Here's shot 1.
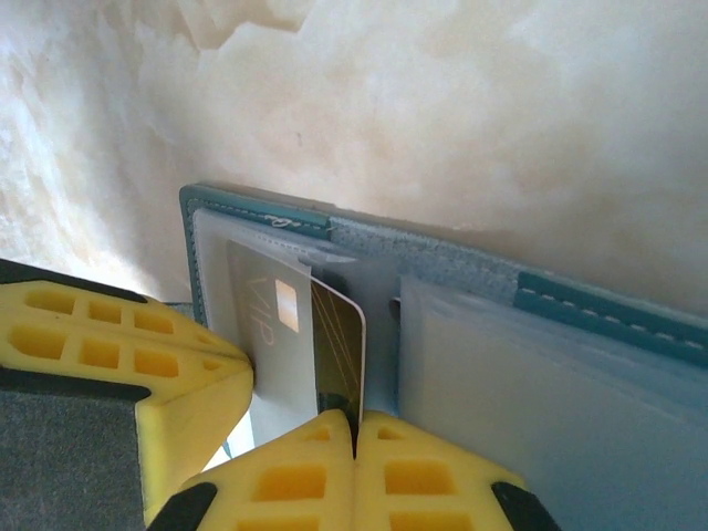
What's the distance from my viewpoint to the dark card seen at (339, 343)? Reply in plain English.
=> It's about 9.0 centimetres away.
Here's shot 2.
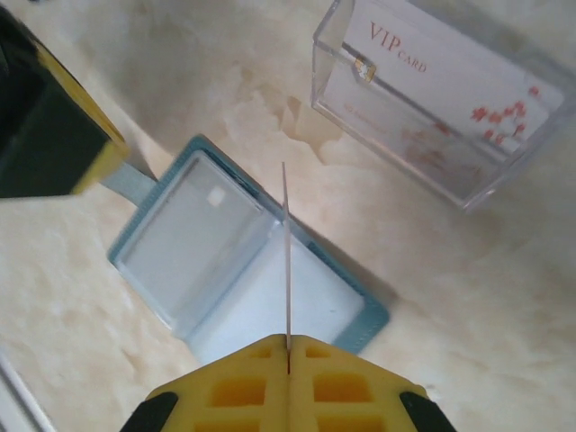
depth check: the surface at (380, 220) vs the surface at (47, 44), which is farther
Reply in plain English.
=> My answer is the surface at (47, 44).
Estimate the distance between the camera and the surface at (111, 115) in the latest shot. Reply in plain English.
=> The surface at (111, 115) in the latest shot sits about 24.4 centimetres away.
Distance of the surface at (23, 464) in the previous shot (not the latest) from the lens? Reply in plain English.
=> Maybe 7.9 centimetres.
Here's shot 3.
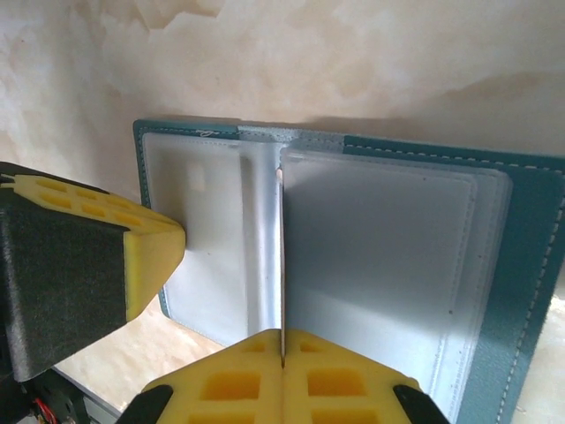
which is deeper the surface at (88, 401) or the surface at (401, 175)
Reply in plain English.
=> The surface at (88, 401), I'd say.
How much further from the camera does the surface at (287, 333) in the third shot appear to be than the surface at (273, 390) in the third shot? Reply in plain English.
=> That's about 2.4 centimetres.
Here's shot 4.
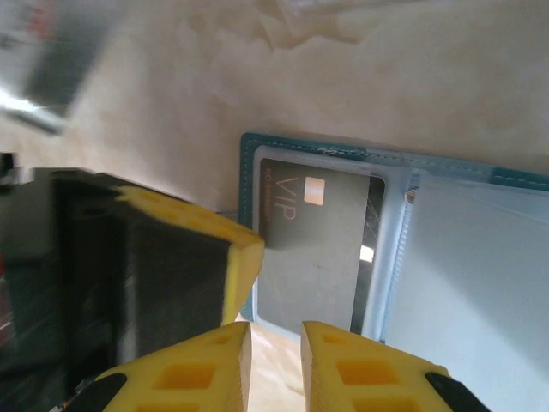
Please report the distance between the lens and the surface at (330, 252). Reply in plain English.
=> Roughly 14.2 centimetres from the viewpoint.
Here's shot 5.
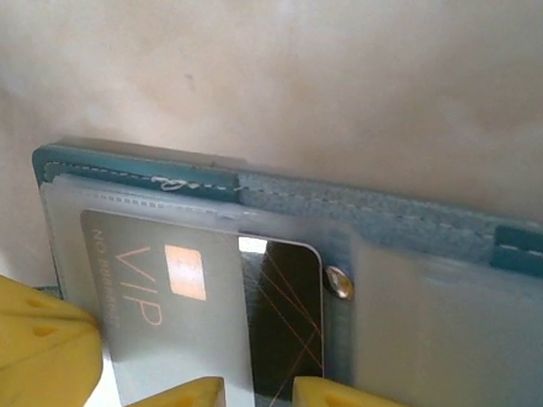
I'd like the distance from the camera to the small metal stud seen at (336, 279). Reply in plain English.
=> About 7.9 centimetres.
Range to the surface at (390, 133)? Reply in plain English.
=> Roughly 7.1 centimetres from the viewpoint.
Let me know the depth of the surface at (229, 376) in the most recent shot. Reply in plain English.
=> 9.7 centimetres, roughly.
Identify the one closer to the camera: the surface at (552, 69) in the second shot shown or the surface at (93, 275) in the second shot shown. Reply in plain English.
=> Should be the surface at (552, 69) in the second shot shown.
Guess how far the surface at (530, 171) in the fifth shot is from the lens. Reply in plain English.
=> Close to 6.3 centimetres.
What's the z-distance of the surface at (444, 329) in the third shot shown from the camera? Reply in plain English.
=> Depth: 10.8 centimetres.
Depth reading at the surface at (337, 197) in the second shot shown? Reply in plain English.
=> Around 19.8 centimetres.
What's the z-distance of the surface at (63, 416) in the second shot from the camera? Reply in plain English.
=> Around 25.1 centimetres.
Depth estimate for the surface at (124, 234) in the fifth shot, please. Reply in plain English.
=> 9.9 centimetres.
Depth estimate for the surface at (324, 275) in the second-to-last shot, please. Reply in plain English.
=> About 14.7 centimetres from the camera.
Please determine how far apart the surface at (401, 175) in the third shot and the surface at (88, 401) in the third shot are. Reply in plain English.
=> Around 34.3 centimetres.
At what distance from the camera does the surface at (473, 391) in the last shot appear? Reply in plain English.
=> Close to 7.3 centimetres.
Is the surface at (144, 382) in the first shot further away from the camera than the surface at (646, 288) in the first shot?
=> Yes.
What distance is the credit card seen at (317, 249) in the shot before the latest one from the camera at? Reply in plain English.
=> Roughly 14.4 centimetres from the viewpoint.
